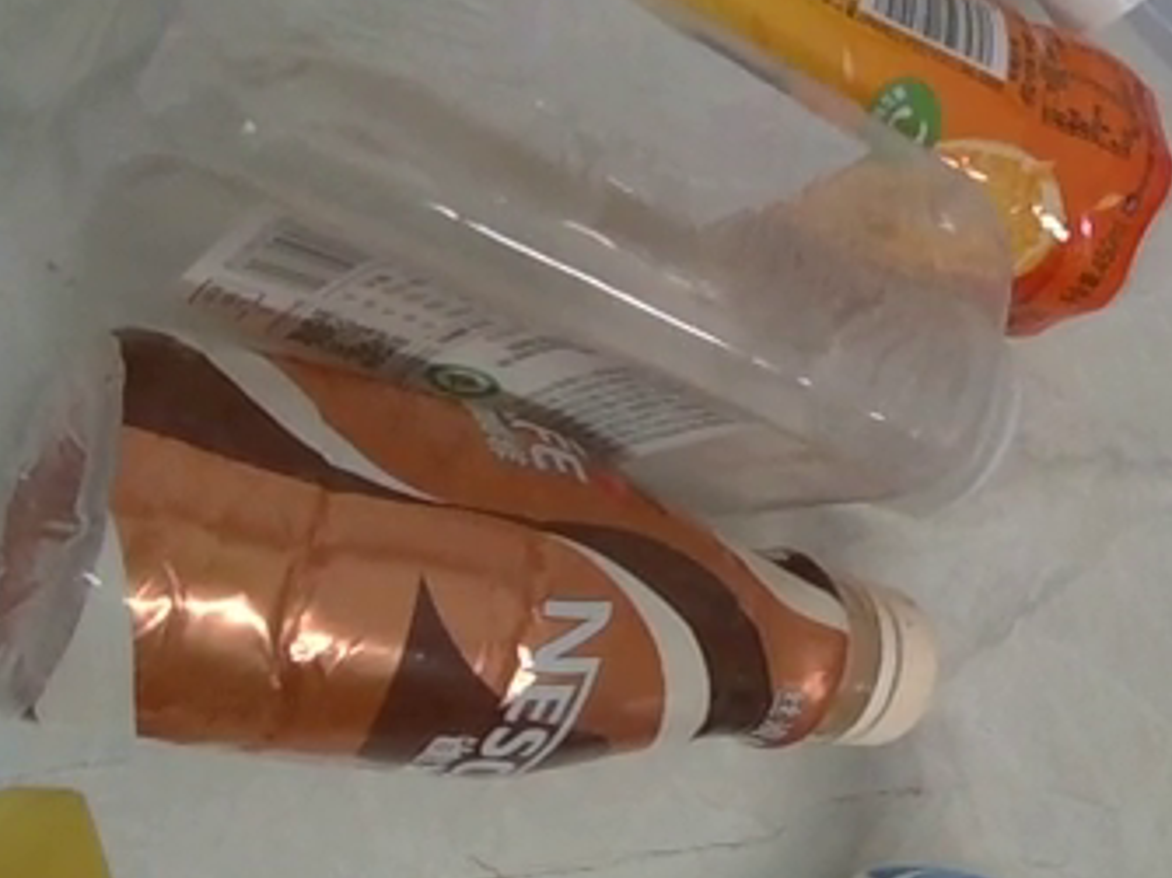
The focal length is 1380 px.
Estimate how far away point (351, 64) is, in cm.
16.8
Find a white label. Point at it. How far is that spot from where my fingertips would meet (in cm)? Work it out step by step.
Where the fingertips would meet: pixel (793, 860), depth ≈ 9.3 cm
White label: pixel (292, 285), depth ≈ 20.1 cm
Forward = object depth − fingertip depth = 20.1 − 9.3 = 10.8 cm
Right of the fingertips ≈ -7.3 cm
Down from the fingertips ≈ -4.3 cm
Distance = √(forward² + right² + down²) = √(10.8² + (-7.3)² + (-4.3)²) = 13.7 cm
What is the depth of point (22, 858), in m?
0.08
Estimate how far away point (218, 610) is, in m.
0.17
